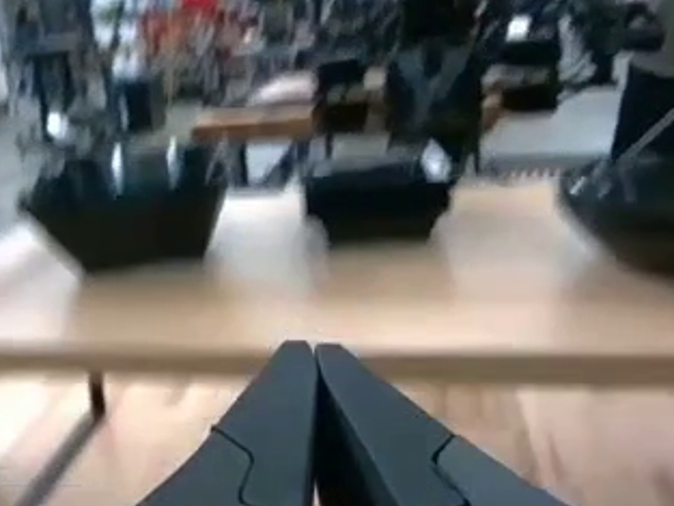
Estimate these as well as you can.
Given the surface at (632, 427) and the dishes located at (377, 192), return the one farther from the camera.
The surface at (632, 427) is deeper.
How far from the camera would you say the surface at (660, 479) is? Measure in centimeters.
Depth: 37.1 centimeters.
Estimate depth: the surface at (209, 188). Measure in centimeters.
That's 29.7 centimeters.
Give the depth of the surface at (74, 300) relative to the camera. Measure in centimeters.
I'd estimate 27.3 centimeters.
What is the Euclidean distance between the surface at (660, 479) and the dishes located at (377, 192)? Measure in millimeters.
About 212 millimeters, straight-line.
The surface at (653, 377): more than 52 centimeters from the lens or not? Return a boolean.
false
